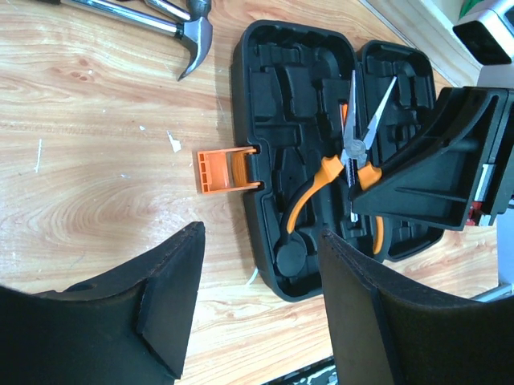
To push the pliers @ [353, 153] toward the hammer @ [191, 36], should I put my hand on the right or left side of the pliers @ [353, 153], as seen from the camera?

Right

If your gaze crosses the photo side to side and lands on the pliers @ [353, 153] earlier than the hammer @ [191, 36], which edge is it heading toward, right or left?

Left

